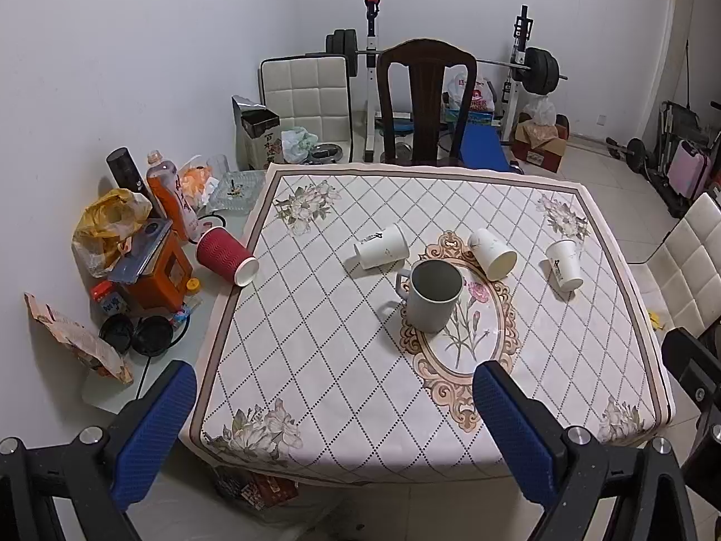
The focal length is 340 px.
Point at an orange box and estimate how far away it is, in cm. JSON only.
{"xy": [160, 273], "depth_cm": 55.9}
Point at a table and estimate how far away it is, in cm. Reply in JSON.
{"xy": [331, 415], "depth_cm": 47.4}
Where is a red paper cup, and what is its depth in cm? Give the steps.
Location: (224, 257)
Edges: (213, 271), (240, 243)
Size in pixels = √((240 - 213)² + (271 - 243)²) = 39 px
True size ≈ 7.4 cm
Depth = focal length · true size / size in pixels = 340 · 7.4 / 39 = 64.5 cm
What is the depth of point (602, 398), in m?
0.421
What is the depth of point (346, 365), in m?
0.527
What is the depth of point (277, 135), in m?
1.246
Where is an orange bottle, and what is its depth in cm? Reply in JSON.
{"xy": [169, 194], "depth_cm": 64.3}
